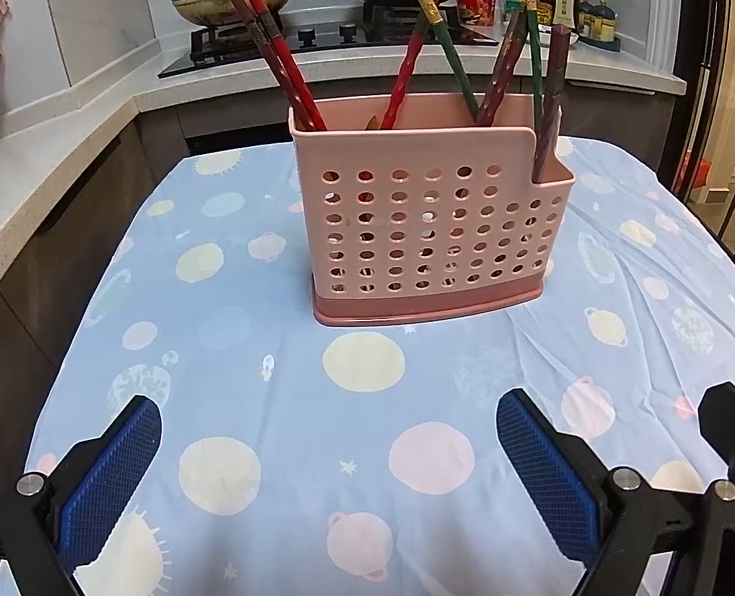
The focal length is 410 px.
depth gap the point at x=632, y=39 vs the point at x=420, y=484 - 636 mm
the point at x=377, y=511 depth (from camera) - 204 mm
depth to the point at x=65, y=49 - 555 mm
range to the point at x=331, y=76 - 692 mm
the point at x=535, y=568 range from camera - 173 mm
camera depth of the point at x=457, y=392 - 258 mm
